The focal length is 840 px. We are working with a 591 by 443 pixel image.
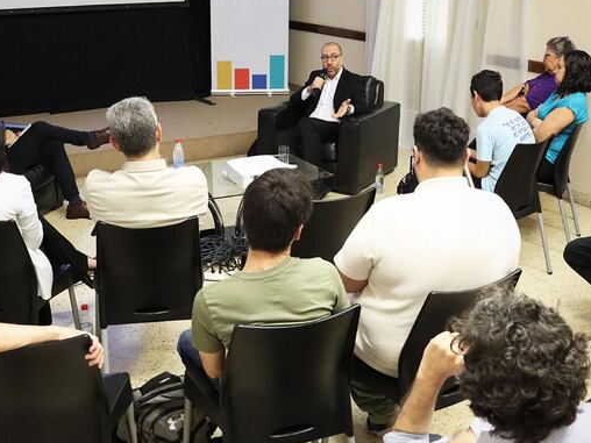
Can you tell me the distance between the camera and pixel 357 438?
9.84 ft

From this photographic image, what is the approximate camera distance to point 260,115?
6.02m

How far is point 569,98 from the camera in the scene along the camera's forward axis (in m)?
4.65

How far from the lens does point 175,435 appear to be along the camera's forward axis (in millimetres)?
2747

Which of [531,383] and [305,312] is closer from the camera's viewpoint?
[531,383]

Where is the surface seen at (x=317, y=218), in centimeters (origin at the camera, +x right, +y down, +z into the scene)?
(8, -1, 318)

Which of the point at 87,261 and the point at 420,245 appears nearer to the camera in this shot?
the point at 420,245

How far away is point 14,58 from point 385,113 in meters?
3.30

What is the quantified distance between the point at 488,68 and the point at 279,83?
97.4 inches

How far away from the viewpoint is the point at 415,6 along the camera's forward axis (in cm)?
681

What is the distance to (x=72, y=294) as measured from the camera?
359cm

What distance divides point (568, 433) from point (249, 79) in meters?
6.62

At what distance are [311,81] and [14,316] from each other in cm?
334

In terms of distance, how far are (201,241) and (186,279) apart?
1.29 metres

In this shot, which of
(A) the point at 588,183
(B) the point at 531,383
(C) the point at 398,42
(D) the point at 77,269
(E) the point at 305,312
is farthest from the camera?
(C) the point at 398,42

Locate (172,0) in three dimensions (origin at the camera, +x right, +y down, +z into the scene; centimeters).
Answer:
(-112, -201, 763)

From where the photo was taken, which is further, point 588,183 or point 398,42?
point 398,42

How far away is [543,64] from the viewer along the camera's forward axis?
5.56 m

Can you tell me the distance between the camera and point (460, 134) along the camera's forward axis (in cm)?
275

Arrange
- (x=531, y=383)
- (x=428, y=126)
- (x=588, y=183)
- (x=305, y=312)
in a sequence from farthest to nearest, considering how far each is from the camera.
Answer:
(x=588, y=183), (x=428, y=126), (x=305, y=312), (x=531, y=383)

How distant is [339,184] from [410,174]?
119 cm

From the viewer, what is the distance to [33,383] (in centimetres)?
213

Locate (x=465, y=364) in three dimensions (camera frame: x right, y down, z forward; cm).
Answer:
(32, 26, 154)
